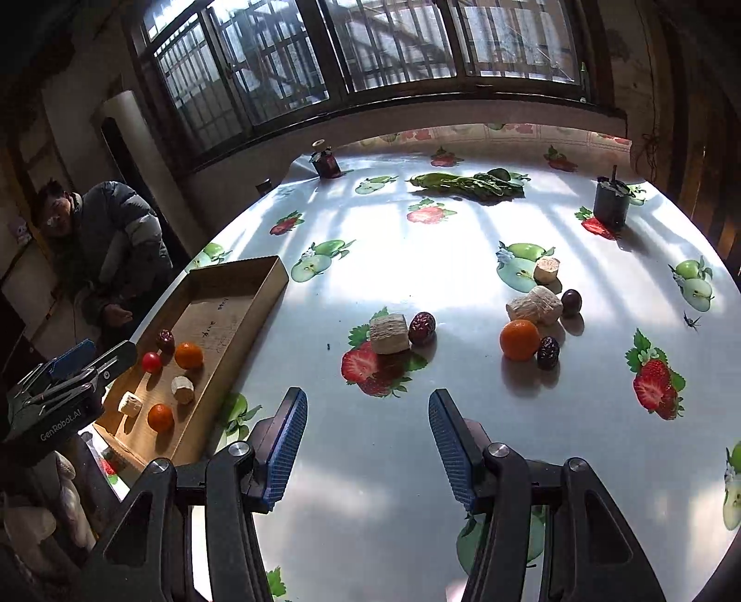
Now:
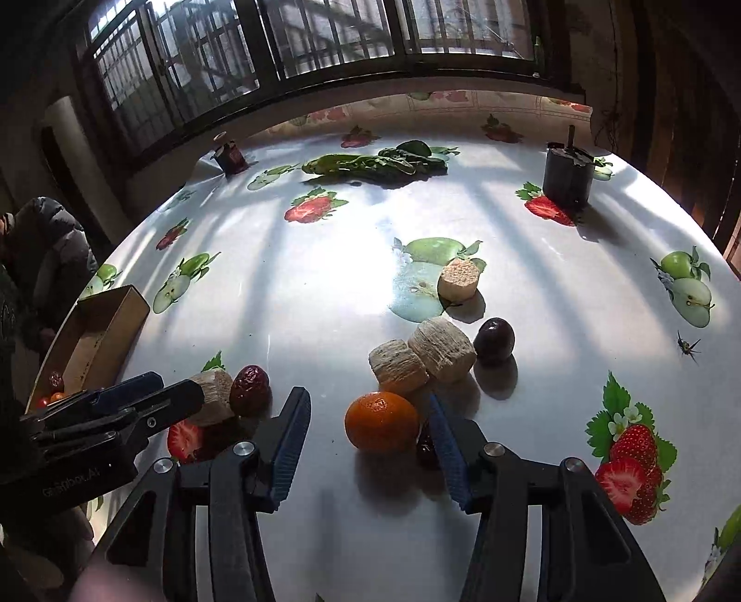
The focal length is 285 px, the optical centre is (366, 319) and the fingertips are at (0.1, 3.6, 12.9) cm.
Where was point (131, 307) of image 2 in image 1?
[278, 274]
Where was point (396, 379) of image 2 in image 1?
[525, 315]
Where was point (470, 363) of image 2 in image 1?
[559, 313]
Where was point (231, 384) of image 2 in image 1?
[409, 323]
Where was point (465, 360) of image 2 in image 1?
[558, 309]
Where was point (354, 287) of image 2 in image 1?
[479, 270]
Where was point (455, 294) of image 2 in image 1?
[545, 277]
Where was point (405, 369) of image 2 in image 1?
[530, 309]
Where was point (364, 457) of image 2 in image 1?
[507, 363]
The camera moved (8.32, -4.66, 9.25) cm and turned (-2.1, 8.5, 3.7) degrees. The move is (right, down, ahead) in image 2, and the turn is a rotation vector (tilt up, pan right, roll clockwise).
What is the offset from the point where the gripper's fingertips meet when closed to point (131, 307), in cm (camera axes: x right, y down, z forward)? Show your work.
Match in image 1: (278, 274)
Lens distortion: too large to triangulate
Depth by eye ≈ 22.2 cm
Right of the camera ≈ -24.5 cm
Down from the camera ≈ -1.3 cm
Offset = (right, down, depth) - fingertips = (-24.5, -1.3, 22.2) - (0.1, 3.6, 12.9) = (-24.6, -4.9, 9.3) cm
Between the fingers? no
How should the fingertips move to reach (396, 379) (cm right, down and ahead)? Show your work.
Match in image 1: (525, 315)
Lens distortion: noticeable, but triangulation still works here
With the camera's turn undone = (525, 315) rotated by (2.1, -8.5, -3.7) degrees = (473, 297)
Parallax in y = 297 - 379 = -82 px
Pixels from centre = 297 - 319 = -22 px
Depth = (focal length * move down - pixels from centre * move ahead) / parallax = (285 * (-4.66) - (-22) * 9.25) / (-82) = (-1328.1 - (-203.5)) / (-82) = -1124.6 / (-82) = 13.7 cm
Right of the camera = (x - centre x) * depth / focal length = (396 - 366) * 13.7 / 285 = 1.4 cm
Down from the camera = (y - centre y) * depth / focal length = (379 - 319) * 13.7 / 285 = 2.9 cm
Offset = (right, down, depth) - fingertips = (1.4, 2.9, 13.7) - (0.1, 3.6, 12.9) = (1.3, -0.7, 0.8) cm
Between the fingers? maybe
